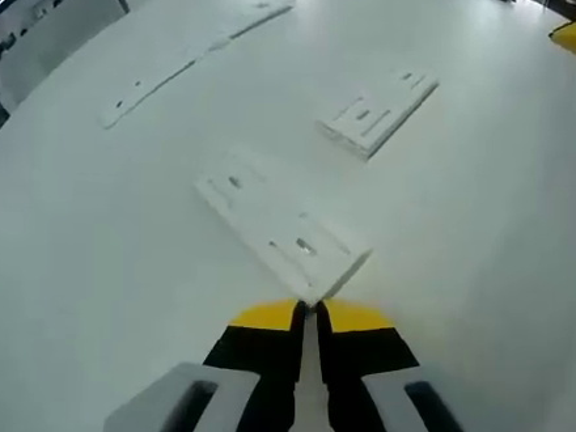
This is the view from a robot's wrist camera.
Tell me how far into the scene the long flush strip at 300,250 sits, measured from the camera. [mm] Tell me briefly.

Looking through the camera, the long flush strip at 300,250 is about 140 mm away.

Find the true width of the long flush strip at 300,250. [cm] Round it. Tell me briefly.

Side to side, the width of the long flush strip at 300,250 is about 3 cm.

